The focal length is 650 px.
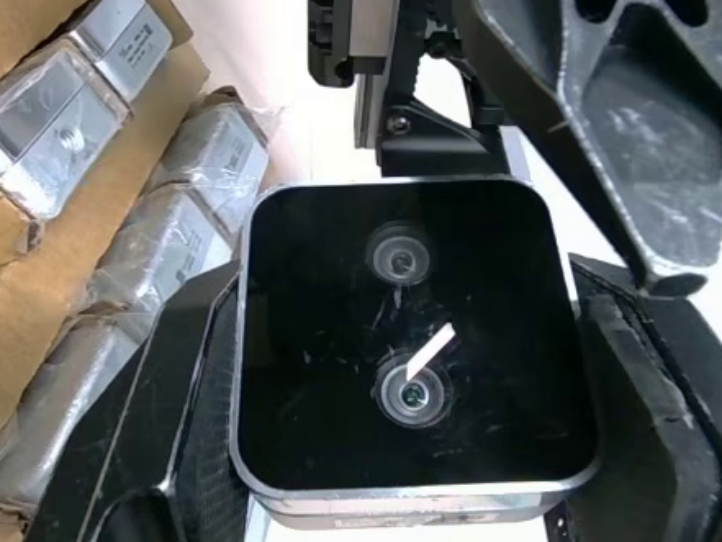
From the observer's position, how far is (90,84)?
161 mm

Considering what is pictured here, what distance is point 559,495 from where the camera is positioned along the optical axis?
7.5 centimetres

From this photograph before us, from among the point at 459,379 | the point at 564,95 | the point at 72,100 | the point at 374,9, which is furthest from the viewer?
the point at 72,100

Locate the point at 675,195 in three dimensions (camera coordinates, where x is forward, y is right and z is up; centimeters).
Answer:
(5.8, 2.8, 0.7)

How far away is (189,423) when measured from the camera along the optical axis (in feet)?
0.210

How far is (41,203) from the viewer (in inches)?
5.42

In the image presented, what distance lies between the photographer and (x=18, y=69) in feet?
0.497

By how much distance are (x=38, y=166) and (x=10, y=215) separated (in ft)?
0.046

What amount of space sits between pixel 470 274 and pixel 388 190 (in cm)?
1.6

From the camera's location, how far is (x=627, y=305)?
0.257 feet

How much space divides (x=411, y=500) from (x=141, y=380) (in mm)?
33

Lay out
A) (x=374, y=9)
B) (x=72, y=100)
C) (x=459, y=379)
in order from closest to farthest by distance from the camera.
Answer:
1. (x=459, y=379)
2. (x=374, y=9)
3. (x=72, y=100)

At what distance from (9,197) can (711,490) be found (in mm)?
131

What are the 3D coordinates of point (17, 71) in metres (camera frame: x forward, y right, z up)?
(0.151, -0.084, 0.049)

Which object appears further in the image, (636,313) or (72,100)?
(72,100)

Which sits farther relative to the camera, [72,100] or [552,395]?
[72,100]

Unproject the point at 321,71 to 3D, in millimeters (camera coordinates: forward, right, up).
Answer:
(125, -8, 39)

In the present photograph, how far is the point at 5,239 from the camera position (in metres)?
0.133

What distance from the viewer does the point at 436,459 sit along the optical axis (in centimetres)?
7.4

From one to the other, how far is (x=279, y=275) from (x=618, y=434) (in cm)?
4.4

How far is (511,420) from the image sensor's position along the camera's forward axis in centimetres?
7.6

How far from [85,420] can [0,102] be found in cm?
9.8
